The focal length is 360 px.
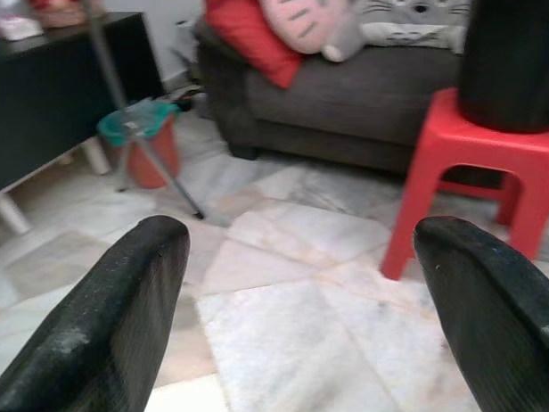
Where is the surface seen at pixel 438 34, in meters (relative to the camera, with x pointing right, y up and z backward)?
(0.487, 0.511, -1.066)

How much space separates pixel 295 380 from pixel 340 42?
3.082ft

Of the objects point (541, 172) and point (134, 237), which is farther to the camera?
point (541, 172)

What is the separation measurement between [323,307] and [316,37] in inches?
30.89

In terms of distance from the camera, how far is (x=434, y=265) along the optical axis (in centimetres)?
9.1

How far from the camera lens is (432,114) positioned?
822 mm

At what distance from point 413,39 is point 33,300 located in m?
1.355

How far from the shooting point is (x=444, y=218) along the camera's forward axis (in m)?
0.093

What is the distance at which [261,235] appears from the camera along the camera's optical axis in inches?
46.68

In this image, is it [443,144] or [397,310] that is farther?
[397,310]

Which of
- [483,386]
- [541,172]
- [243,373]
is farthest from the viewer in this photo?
[243,373]

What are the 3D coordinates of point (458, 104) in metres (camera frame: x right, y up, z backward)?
(0.419, 0.230, -0.814)

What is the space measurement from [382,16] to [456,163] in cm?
55.8

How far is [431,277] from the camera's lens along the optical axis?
0.093 m

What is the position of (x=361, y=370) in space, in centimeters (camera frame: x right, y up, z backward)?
(20.1, -38.0, -83.1)

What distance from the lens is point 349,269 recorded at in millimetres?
1050

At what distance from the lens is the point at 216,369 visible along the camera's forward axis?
851 mm

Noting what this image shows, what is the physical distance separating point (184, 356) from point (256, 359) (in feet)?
0.581

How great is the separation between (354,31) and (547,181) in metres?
0.684

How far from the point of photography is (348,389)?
0.801 m

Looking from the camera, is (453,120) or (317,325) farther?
(317,325)

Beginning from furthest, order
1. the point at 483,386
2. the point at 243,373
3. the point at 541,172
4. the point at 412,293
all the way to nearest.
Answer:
the point at 412,293, the point at 243,373, the point at 541,172, the point at 483,386

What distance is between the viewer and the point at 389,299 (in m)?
0.964
